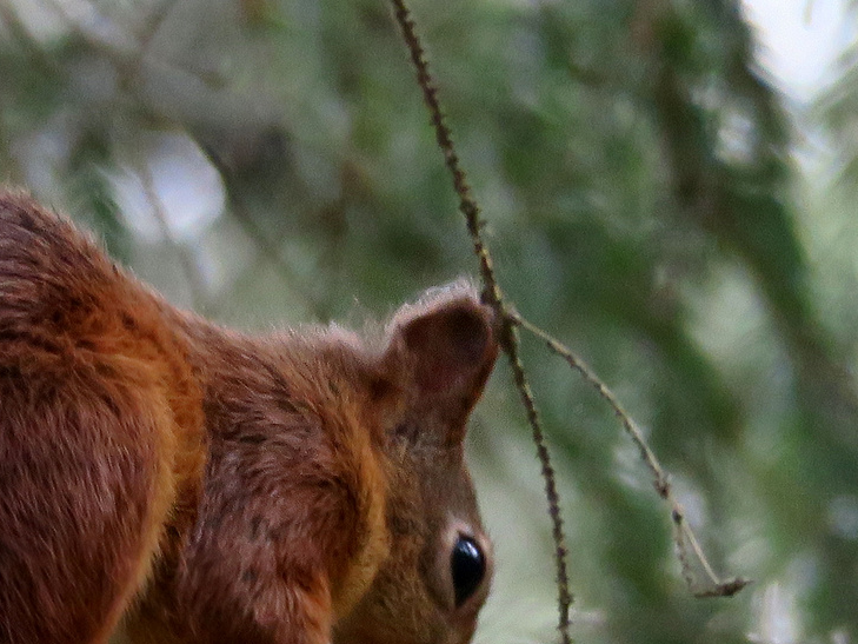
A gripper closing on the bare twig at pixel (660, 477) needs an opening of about 0.3 centimetres.
